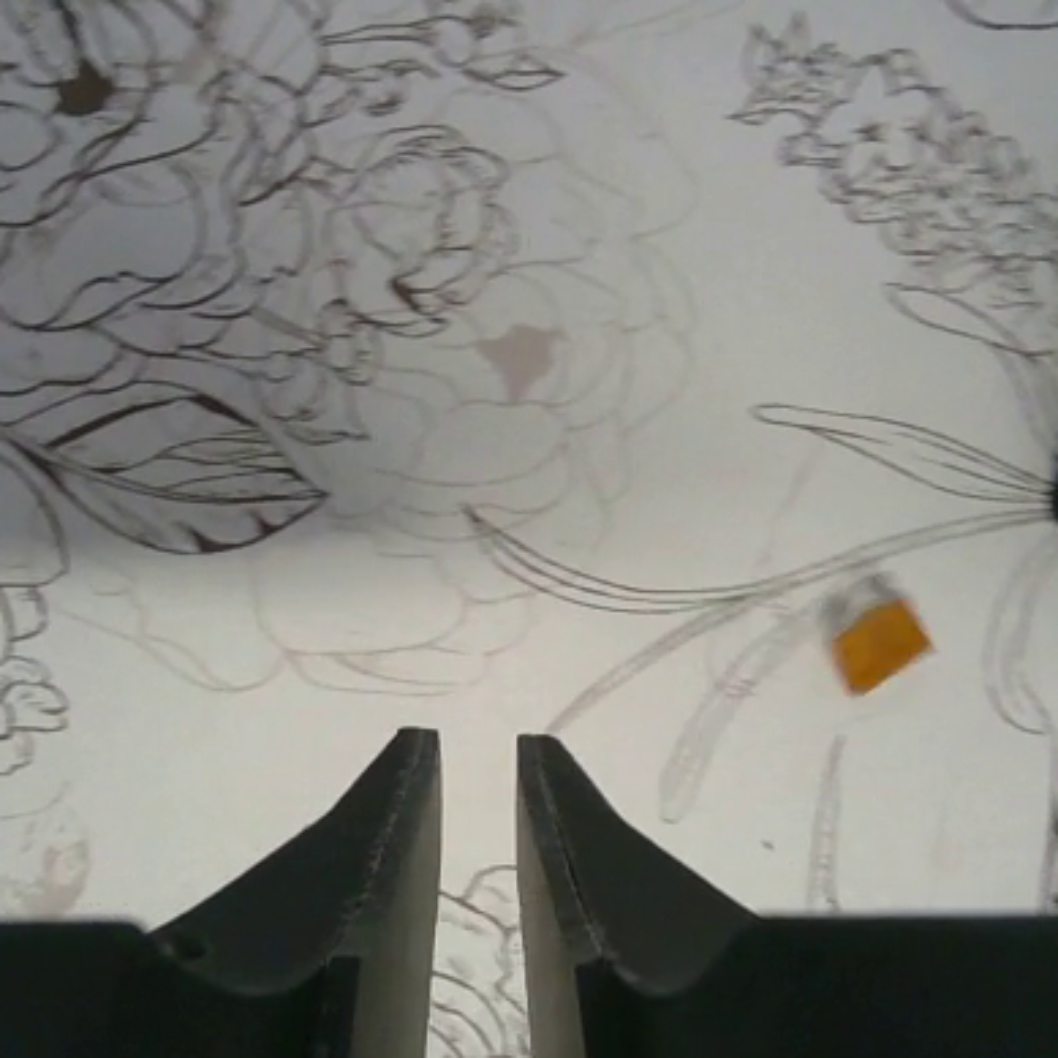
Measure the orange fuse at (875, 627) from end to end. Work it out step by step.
Physical size ≈ 1.8 cm
Opposite edges: (833, 656), (908, 606)
Size in pixels = √((908 - 833)² + (656 - 606)²) = 90 px
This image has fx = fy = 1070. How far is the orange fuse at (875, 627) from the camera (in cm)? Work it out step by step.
Depth = focal length × physical size / size in pixels = 1070 × 1.8 / 90 = 21.4 cm
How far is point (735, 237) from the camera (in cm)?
18.2
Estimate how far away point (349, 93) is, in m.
0.162
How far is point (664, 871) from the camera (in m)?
0.093
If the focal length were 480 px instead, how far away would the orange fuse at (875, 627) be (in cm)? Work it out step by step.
Depth = focal length × physical size / size in pixels = 480 × 1.8 / 90 = 9.6 cm
